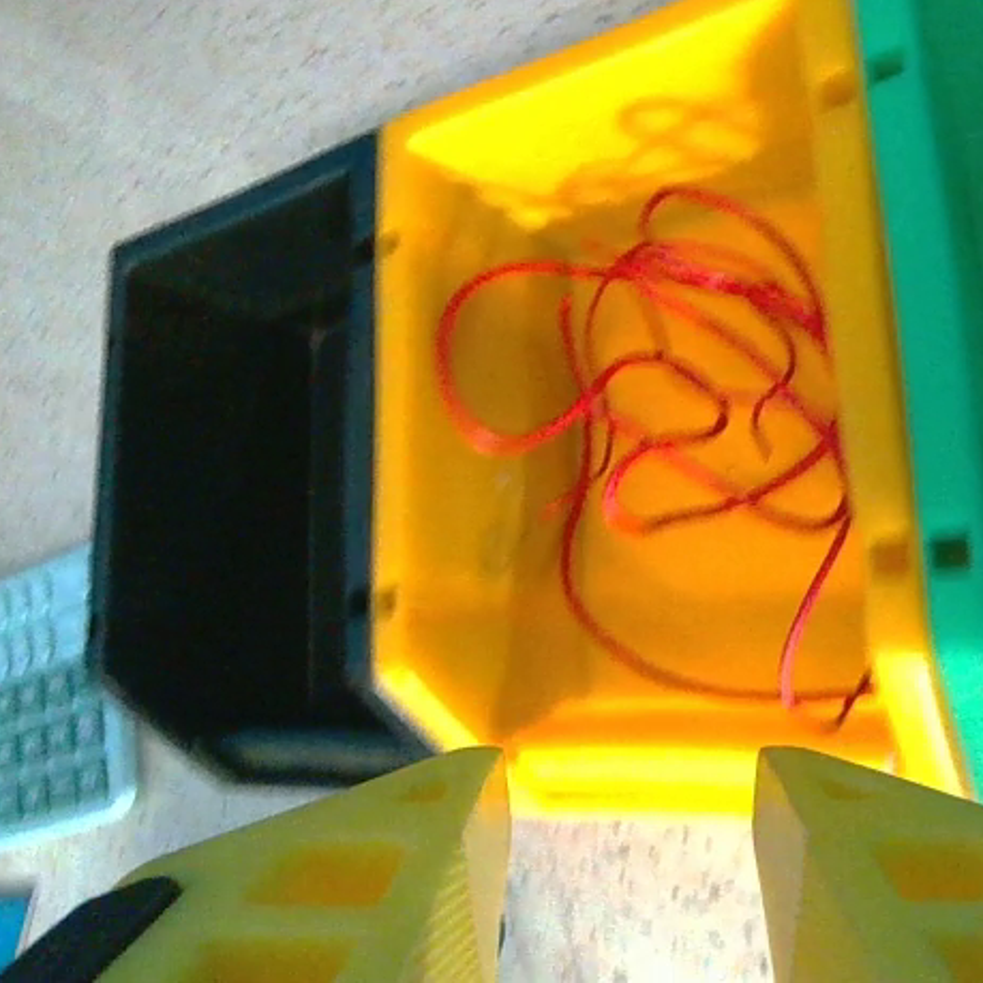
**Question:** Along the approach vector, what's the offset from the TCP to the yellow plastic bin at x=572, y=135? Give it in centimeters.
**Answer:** 15.7 centimeters

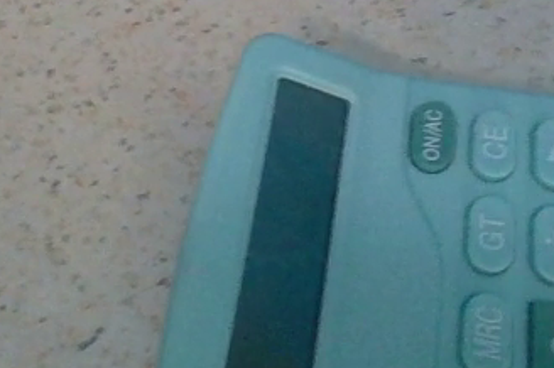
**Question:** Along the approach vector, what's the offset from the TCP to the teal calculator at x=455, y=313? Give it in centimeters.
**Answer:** 3.6 centimeters

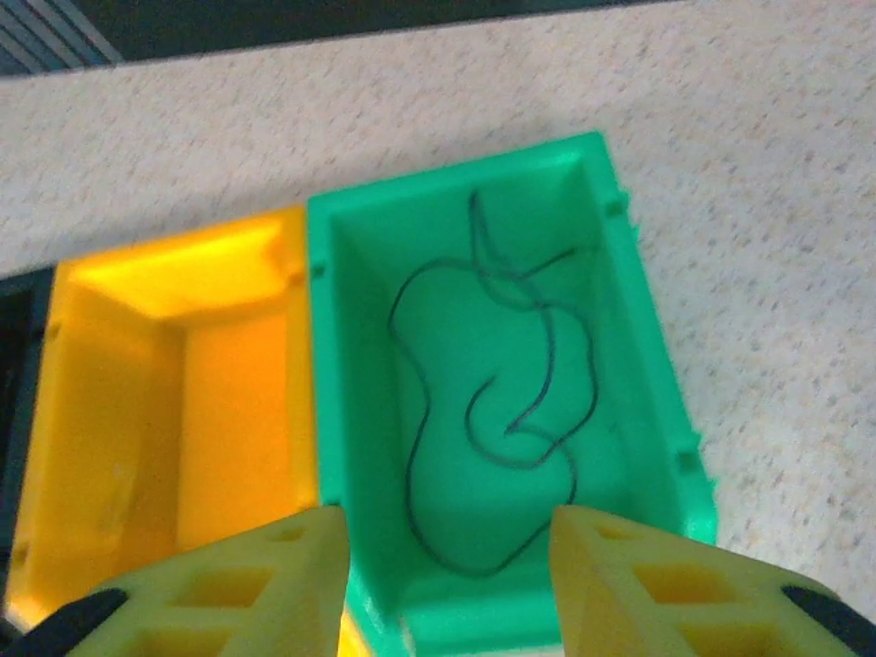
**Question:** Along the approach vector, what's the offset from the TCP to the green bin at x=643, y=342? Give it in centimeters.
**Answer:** 8.6 centimeters

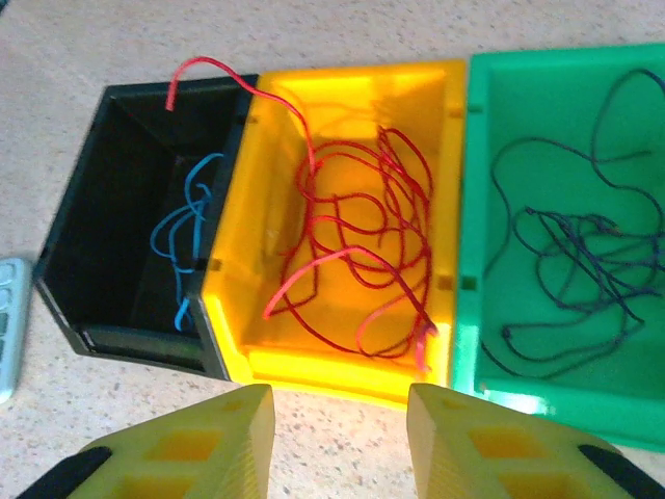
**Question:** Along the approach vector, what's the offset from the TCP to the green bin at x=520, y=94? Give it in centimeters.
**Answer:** 17.3 centimeters

